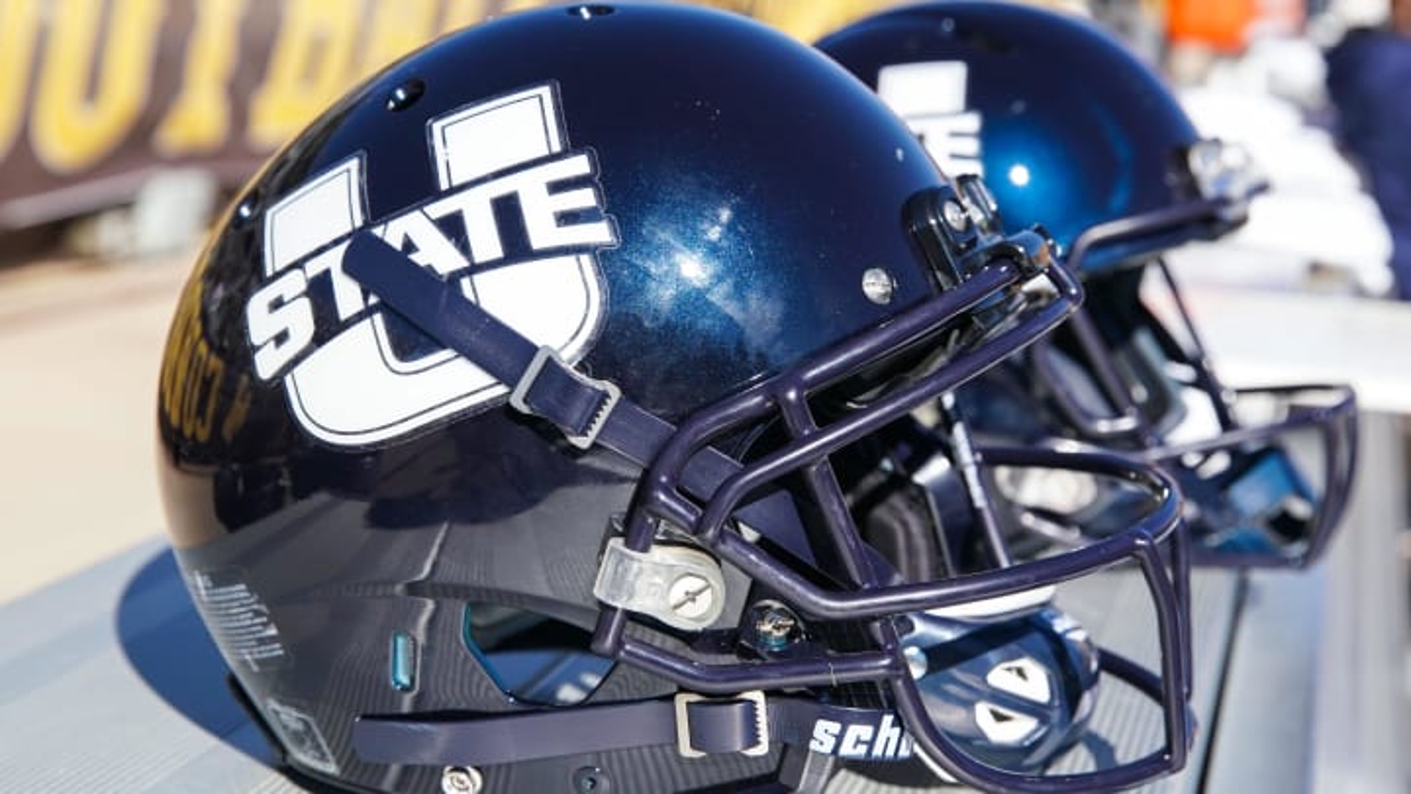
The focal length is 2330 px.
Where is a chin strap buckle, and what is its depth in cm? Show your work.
Position in the image: (565, 397)
Opposite edges: (524, 373), (606, 422)
Size in the image = √((606 − 524)² + (422 − 373)²) = 96 px
Real size ≈ 2.7 cm
Distance = focal length × real size / size in the image = 2330 × 2.7 / 96 = 65.5 cm
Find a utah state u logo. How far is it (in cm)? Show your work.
Position in the image: (453, 234)
Opposite edges: (265, 379), (590, 159)
Size in the image = √((590 − 265)² + (379 − 159)²) = 392 px
Real size ≈ 11.3 cm
Distance = focal length × real size / size in the image = 2330 × 11.3 / 392 = 67.2 cm
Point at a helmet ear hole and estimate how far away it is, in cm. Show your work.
Position in the image: (534, 655)
Opposite edges: (465, 622), (598, 685)
Size in the image = √((598 − 465)² + (685 − 622)²) = 147 px
Real size ≈ 5.3 cm
Distance = focal length × real size / size in the image = 2330 × 5.3 / 147 = 84.0 cm
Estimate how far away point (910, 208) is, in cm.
68.6
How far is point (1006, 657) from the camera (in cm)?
74.7
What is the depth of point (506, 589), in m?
0.679
